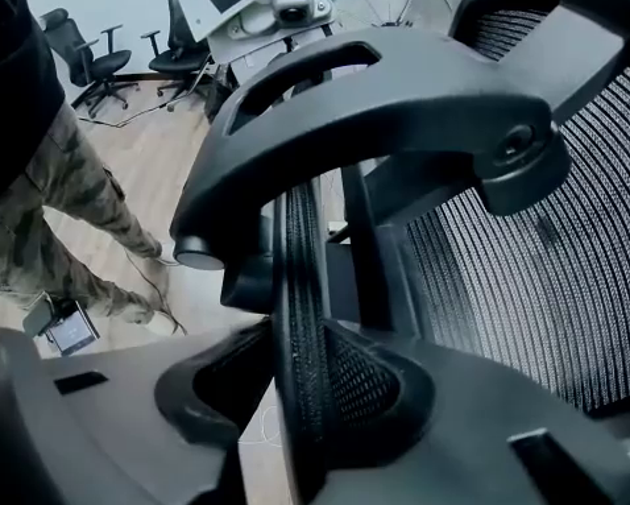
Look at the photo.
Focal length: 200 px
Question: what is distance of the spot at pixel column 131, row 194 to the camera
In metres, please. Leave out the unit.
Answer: 0.917

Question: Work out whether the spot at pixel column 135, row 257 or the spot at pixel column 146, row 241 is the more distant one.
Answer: spot at pixel column 135, row 257

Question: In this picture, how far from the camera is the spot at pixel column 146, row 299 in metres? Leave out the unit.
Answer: 0.807

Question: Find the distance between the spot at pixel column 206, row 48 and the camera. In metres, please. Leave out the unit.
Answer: 0.984

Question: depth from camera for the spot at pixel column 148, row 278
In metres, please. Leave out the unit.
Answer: 0.841

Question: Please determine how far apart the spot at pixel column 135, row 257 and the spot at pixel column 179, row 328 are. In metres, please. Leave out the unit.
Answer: 0.465

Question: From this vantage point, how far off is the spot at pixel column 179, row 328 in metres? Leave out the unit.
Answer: 0.824

